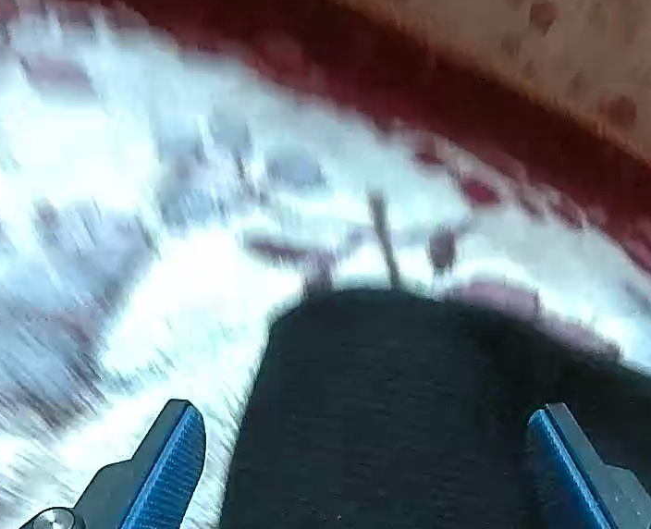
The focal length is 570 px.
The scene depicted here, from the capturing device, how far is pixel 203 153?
22.2 centimetres

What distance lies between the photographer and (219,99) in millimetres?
256

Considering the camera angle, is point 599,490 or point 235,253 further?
point 235,253

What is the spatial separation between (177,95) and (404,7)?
0.175 metres

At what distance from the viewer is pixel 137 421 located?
0.479ft

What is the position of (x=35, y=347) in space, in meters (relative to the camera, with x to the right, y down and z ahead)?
(-0.081, 0.023, 0.143)

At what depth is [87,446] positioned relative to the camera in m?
0.137

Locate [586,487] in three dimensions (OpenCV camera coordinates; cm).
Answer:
(4.3, 3.7, 8.3)

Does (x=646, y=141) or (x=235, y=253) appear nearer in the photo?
(x=235, y=253)

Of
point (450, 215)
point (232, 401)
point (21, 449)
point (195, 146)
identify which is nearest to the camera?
point (21, 449)

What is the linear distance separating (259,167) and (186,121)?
0.038 m

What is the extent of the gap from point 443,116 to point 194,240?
20.2 cm

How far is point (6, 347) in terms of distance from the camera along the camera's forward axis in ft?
0.459

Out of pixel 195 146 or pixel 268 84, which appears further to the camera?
pixel 268 84

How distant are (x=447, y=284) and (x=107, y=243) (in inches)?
5.07

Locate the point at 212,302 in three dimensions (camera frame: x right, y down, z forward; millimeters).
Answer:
(-36, 12, 179)

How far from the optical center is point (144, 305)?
169 mm

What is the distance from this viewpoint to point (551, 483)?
3.71 inches

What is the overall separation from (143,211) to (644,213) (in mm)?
331

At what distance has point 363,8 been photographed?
0.339 meters

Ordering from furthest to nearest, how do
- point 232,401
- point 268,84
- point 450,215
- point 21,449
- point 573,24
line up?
1. point 573,24
2. point 268,84
3. point 450,215
4. point 232,401
5. point 21,449

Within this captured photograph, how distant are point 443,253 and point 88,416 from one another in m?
0.154

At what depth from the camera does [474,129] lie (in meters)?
0.338
